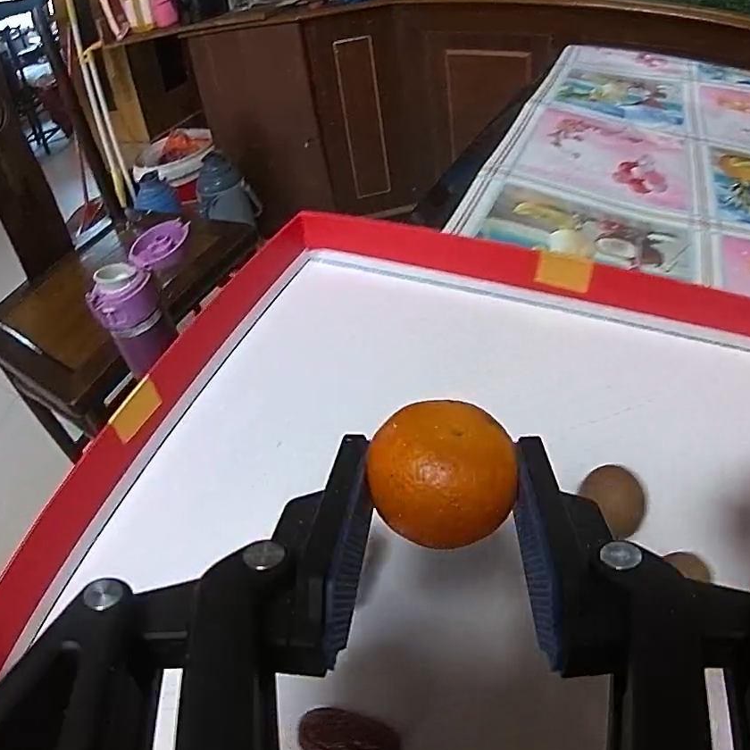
- Ignore everything else; how wide is the orange located at (440, 468)?
A) 29 mm
B) 14 mm
C) 139 mm
D) 64 mm
- A) 29 mm
- I need to know which is nearer the camera, the orange located at (440, 468) or the red-rimmed white tray located at (351, 319).
A) the red-rimmed white tray
B) the orange
- B) the orange
